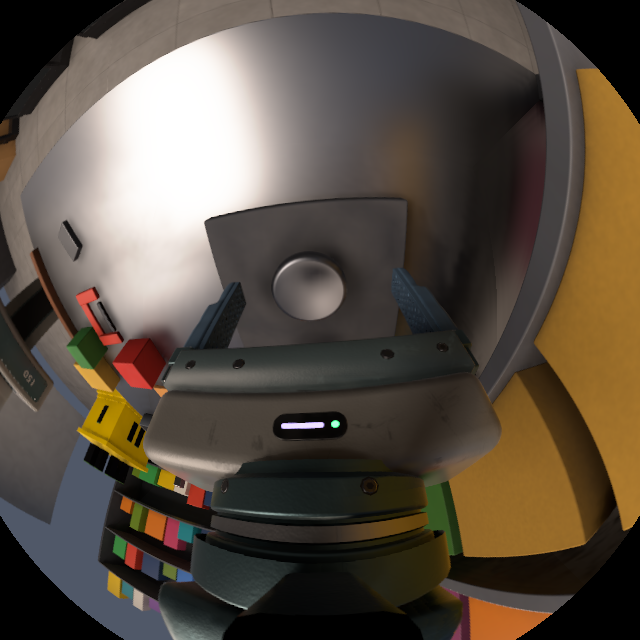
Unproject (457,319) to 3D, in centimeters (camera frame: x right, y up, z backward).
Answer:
(16.1, 0.1, -23.1)

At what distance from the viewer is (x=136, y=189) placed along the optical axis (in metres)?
0.136

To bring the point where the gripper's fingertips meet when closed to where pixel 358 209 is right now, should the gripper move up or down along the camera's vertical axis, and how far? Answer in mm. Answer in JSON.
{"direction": "up", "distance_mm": 56}

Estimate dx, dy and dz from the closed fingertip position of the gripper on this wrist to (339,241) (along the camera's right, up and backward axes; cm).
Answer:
(1.7, 3.5, -0.4)

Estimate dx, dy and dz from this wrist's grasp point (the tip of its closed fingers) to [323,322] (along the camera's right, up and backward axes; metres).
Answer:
(0.006, -0.028, -0.050)

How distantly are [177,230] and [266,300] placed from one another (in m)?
0.109

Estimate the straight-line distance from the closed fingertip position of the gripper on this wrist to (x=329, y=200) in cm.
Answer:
6.3

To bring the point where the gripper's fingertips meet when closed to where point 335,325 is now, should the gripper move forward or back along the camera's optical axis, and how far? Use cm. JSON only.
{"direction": "forward", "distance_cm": 5.3}

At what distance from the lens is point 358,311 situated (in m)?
0.205

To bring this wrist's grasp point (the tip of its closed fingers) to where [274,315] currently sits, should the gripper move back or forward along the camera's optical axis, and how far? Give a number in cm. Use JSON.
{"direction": "forward", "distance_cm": 4.5}

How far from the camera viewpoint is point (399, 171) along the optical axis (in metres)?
0.143

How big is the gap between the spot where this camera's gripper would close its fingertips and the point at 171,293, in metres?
0.163

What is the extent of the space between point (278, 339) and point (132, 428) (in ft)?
6.464

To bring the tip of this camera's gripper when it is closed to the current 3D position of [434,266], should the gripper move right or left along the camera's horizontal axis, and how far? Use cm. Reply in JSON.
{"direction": "right", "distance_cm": 11.2}

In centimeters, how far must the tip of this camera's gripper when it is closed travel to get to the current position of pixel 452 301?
15.7

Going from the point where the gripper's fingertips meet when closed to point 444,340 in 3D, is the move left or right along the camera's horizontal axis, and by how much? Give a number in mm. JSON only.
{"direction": "right", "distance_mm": 48}

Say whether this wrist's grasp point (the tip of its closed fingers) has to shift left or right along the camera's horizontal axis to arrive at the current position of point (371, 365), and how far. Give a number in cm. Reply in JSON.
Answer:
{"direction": "right", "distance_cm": 1.9}

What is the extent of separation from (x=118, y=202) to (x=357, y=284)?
253mm

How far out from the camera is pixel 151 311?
0.219 metres

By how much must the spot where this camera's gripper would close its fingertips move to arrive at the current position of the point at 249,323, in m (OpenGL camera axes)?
(-0.066, -0.029, -0.050)
